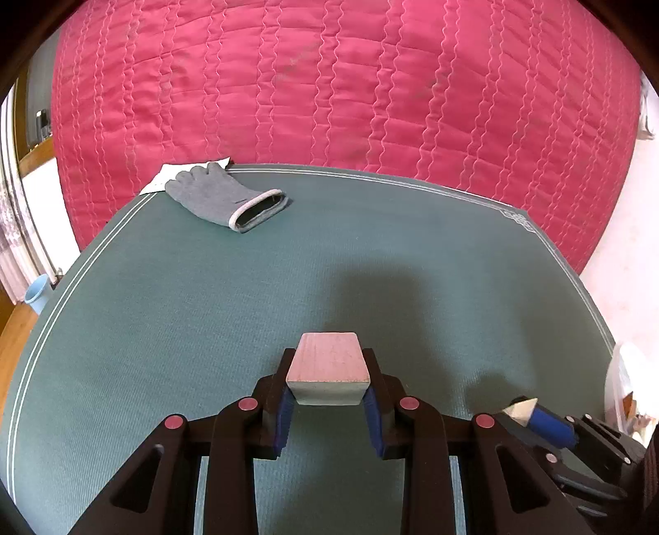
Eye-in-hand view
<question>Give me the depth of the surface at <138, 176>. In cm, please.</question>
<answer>38.5cm</answer>
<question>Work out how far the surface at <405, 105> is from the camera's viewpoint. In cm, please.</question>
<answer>34.4cm</answer>
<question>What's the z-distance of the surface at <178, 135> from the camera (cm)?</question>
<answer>35.0cm</answer>
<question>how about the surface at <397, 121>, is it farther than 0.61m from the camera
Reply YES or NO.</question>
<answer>NO</answer>
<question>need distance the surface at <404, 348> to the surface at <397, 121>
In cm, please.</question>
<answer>39.4cm</answer>
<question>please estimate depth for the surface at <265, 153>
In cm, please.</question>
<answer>40.0cm</answer>
